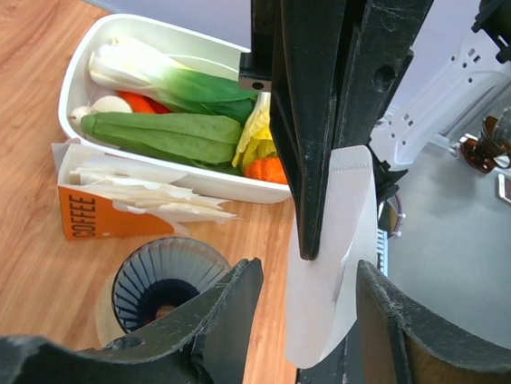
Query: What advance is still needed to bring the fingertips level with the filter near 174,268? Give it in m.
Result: 0.108 m
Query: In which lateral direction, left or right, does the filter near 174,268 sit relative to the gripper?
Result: left
